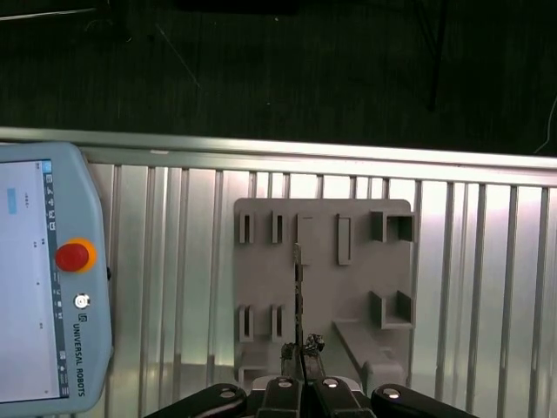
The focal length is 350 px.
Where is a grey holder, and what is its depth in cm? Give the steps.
Location: (335, 292)
Edges: (235, 295), (409, 295)
Apparent size = 409 - 235 = 174 px
Physical size ~ 19.8 cm
Distance from the camera = focal length * physical size / apparent size = 350 * 19.8 / 174 = 39.8 cm
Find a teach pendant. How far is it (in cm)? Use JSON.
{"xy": [43, 288], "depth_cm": 36.9}
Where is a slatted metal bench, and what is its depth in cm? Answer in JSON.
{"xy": [487, 288], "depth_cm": 41.5}
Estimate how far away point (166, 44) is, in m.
1.187
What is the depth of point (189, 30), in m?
1.187
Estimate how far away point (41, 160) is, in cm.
36.4
